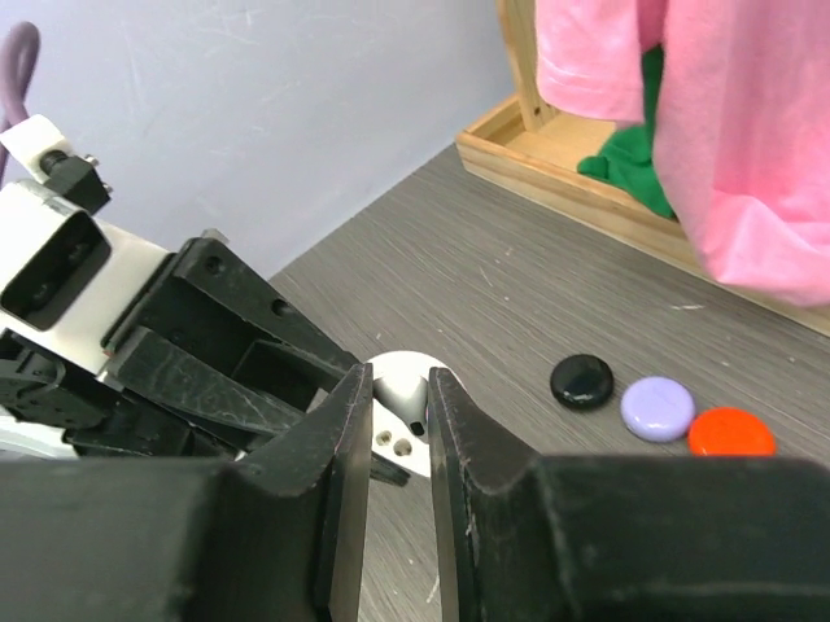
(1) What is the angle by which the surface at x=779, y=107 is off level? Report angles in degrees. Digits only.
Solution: 88
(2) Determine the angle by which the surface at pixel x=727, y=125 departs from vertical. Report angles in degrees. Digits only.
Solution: 0
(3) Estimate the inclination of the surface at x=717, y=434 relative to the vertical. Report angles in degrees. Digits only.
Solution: 87
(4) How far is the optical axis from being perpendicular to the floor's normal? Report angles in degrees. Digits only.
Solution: 43
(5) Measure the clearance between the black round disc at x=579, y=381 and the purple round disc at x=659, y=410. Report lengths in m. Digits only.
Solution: 0.013
